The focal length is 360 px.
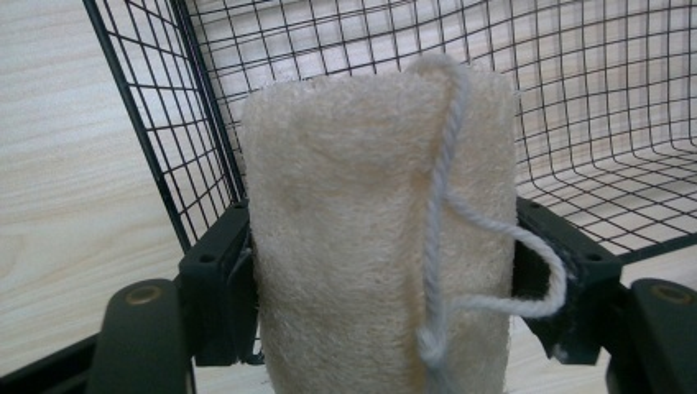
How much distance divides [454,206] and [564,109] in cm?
18.6

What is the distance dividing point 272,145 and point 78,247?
0.601 ft

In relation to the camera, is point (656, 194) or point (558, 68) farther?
point (656, 194)

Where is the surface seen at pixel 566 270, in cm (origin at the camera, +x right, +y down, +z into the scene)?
(4.2, 1.4, 6.9)

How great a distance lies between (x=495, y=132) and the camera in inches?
2.48

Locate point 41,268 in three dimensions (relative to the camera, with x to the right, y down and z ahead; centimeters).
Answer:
(-16.2, 3.7, 18.6)

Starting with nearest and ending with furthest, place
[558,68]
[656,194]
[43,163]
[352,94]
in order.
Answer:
[352,94]
[43,163]
[558,68]
[656,194]

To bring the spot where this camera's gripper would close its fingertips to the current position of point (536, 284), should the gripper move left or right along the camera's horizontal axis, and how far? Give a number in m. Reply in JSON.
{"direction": "right", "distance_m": 0.030}

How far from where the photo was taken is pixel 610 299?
6.7 cm

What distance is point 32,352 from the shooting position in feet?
0.645

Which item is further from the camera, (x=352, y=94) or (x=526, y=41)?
(x=526, y=41)

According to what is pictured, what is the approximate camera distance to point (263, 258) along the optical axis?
0.072m

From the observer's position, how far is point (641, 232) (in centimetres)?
23.2

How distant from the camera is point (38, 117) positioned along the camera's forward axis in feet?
0.554

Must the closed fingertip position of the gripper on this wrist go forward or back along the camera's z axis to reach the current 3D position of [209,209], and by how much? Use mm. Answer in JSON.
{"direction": "forward", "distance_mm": 77}

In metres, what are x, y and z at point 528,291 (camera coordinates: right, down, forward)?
(0.039, 0.020, 0.077)

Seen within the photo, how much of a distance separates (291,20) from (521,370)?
0.265 metres

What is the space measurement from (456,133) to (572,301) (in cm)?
4.0

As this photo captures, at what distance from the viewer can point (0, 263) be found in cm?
18.3

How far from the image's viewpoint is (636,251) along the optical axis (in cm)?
13.6

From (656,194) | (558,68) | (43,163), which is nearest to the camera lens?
(43,163)

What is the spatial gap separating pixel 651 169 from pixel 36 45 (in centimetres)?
34.2

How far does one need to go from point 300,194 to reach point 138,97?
15.4 centimetres

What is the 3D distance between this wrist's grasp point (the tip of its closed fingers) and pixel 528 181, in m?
0.140

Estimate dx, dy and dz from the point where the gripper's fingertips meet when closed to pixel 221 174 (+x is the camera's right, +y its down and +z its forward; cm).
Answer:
(-7.7, -1.9, 7.4)

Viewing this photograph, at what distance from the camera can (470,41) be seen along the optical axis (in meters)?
0.189
